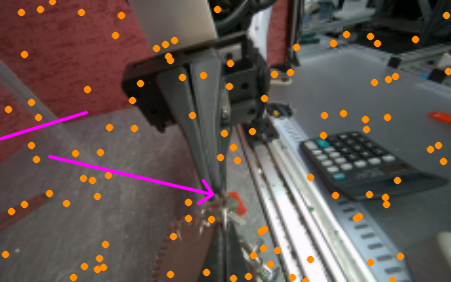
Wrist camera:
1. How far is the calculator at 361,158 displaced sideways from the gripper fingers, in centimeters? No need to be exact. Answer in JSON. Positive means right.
{"right_cm": 22}
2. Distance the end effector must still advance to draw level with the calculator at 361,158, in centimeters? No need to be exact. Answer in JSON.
{"answer_cm": 15}
